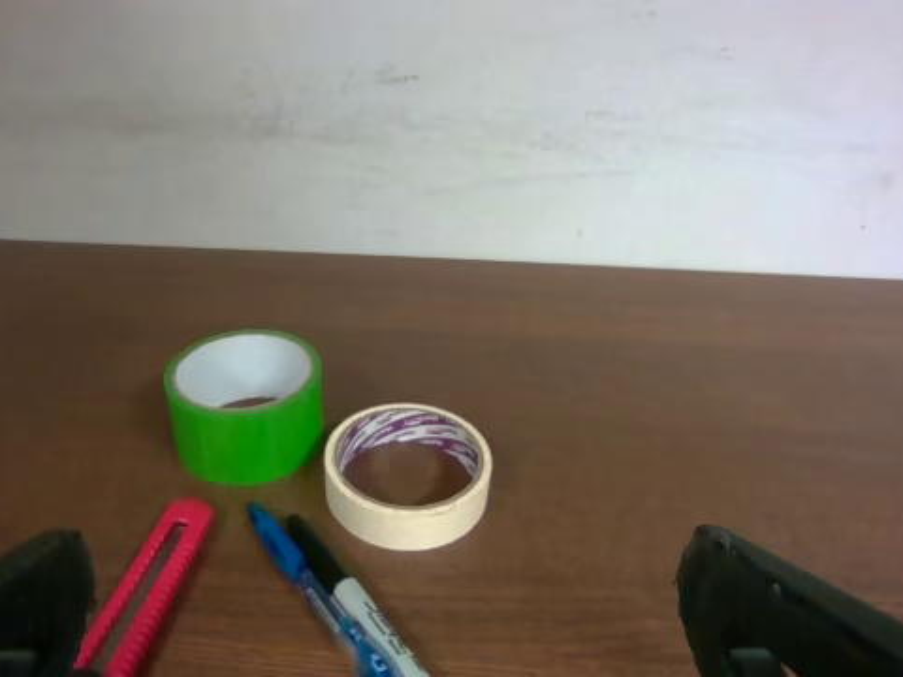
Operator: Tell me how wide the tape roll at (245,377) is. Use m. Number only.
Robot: 0.081
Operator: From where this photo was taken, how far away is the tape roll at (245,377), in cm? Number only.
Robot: 39.0
